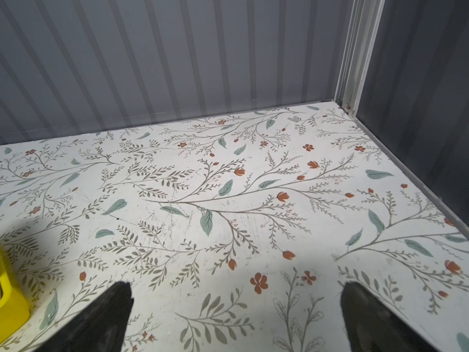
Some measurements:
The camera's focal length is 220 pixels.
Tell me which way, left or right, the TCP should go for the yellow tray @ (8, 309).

Should be left.

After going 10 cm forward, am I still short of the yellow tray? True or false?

False.

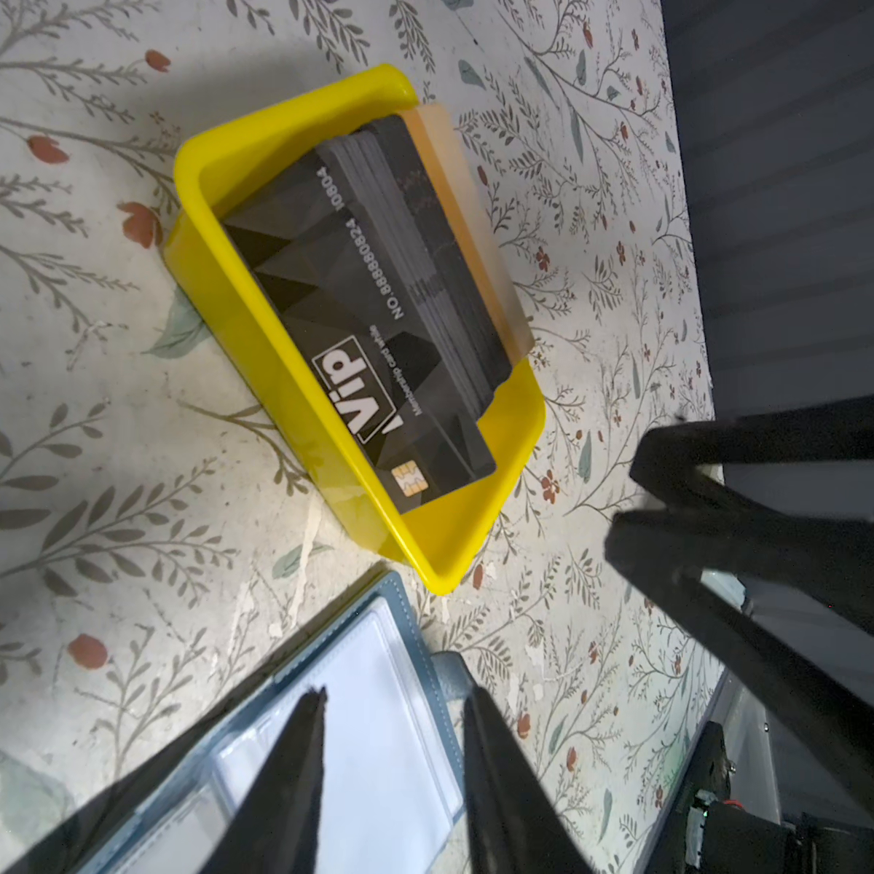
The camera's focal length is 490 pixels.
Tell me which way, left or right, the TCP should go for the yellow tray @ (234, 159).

Should be left.

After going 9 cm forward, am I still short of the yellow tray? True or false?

False.

